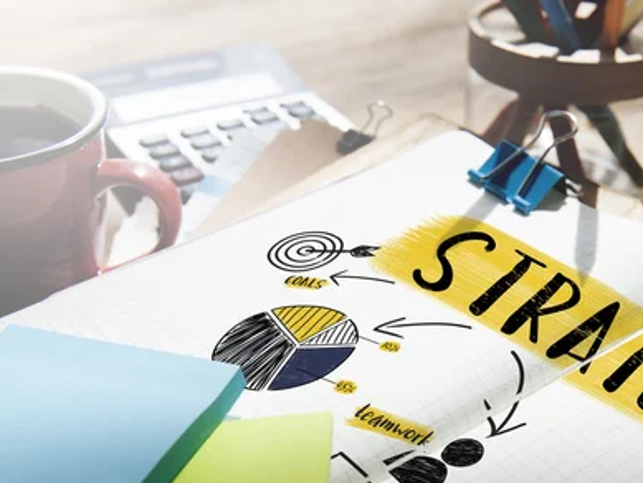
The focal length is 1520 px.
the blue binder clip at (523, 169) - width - 3cm
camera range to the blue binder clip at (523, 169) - 63cm
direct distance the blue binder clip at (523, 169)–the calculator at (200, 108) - 21cm
